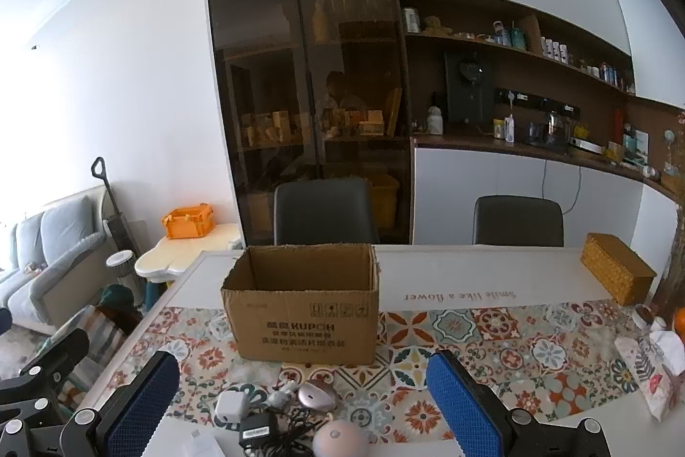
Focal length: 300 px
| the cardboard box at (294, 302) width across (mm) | 228 |
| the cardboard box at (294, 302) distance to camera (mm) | 419 |
